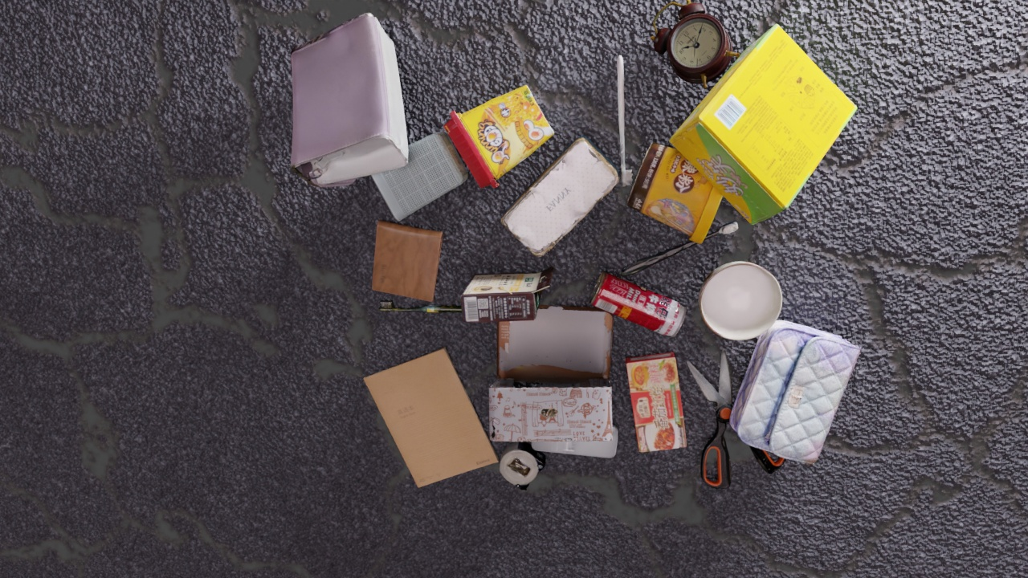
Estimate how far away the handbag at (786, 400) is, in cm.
107.3
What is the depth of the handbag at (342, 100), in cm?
99.1
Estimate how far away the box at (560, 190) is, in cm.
104.9
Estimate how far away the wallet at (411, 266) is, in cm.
112.3
